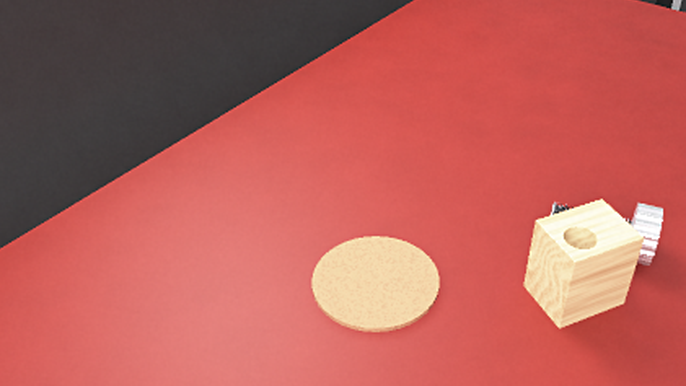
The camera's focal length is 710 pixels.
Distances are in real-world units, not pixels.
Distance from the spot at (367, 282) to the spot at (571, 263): 15.9 centimeters
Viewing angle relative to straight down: 51°
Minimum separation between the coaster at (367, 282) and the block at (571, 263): 6.7 centimeters
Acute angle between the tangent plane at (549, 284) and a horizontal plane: 90°
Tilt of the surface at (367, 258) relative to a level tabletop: 0°
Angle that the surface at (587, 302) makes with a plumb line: 0°
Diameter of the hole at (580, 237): 2.4 centimeters
